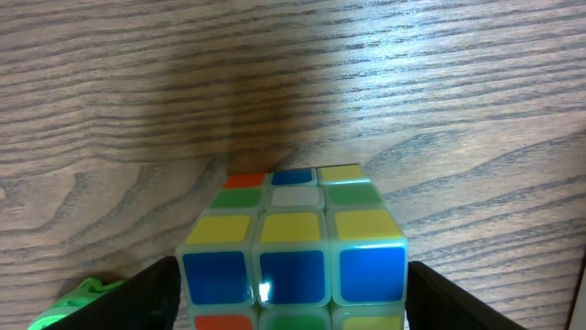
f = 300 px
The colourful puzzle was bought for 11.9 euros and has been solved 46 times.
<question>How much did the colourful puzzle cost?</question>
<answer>It cost 11.9 euros.</answer>
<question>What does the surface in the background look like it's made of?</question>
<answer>It looks like wood, with a visible grain.</answer>
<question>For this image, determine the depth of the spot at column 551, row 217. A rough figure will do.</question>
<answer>0.12 meters</answer>
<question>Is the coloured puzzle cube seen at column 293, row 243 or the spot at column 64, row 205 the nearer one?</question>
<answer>The coloured puzzle cube seen at column 293, row 243</answer>
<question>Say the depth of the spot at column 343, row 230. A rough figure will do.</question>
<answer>0.07 meters</answer>
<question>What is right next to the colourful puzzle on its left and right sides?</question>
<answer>There is a dark gripper finger on each side of it.</answer>
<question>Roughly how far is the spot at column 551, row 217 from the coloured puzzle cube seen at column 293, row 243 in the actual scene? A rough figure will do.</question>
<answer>0.12 meters</answer>
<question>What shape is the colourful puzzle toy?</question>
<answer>A cube</answer>
